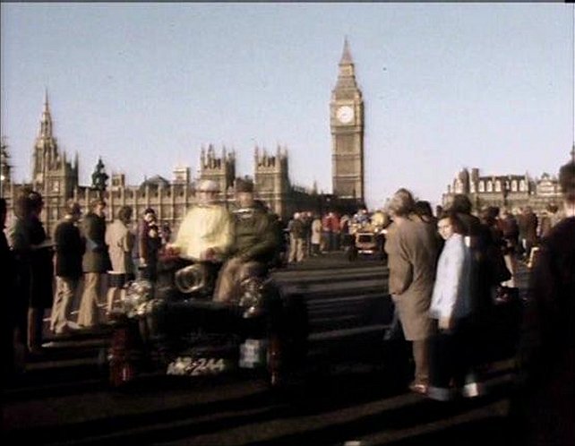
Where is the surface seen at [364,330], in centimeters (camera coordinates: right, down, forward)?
(86, 121, 1205)

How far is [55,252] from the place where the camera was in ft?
37.4

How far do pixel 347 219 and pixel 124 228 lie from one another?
94.4 ft

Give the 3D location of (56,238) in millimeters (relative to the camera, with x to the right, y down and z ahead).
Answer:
(-2417, 164, 11305)

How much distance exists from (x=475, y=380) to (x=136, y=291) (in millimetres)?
2630

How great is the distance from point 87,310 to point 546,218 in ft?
30.3

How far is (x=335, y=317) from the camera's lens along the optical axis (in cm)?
1348

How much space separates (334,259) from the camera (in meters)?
33.2

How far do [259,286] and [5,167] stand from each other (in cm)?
3106

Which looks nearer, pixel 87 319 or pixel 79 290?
pixel 87 319

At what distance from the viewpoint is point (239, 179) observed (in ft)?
29.4

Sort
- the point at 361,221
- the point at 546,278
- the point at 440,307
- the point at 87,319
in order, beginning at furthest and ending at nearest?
the point at 361,221 > the point at 87,319 > the point at 440,307 > the point at 546,278

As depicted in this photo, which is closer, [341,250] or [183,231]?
[183,231]

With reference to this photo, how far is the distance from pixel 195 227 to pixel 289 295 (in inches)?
35.7

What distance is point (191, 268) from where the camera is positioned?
8227 mm

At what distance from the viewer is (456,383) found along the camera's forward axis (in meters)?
8.22

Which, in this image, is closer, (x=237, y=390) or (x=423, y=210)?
(x=237, y=390)

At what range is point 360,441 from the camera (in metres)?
6.34

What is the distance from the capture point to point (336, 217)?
42094 mm

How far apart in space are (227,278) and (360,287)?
10.9 m

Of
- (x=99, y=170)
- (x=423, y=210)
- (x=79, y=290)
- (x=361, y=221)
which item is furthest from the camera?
(x=99, y=170)

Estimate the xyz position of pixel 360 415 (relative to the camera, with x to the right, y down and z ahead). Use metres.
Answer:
(0.49, 1.28, 7.19)

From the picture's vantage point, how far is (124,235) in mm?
13508
